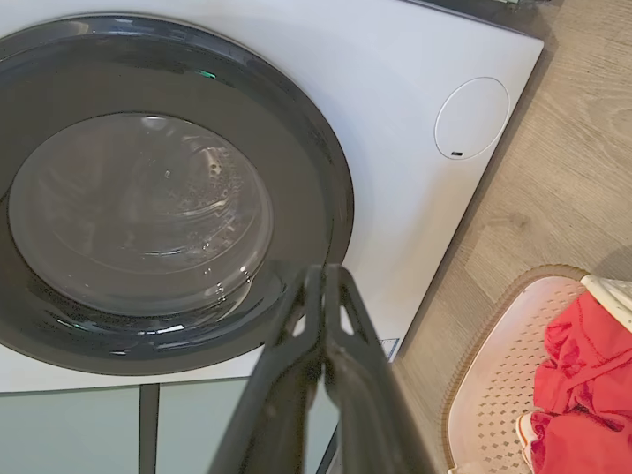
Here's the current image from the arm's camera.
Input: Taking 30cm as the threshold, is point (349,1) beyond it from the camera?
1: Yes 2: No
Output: 1
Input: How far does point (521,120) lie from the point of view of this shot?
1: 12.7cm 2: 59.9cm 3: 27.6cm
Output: 2
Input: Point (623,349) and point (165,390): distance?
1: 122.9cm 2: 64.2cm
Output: 2
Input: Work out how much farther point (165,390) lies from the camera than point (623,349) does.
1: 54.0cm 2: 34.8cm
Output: 2
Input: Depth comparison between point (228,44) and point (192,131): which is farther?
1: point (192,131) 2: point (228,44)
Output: 1
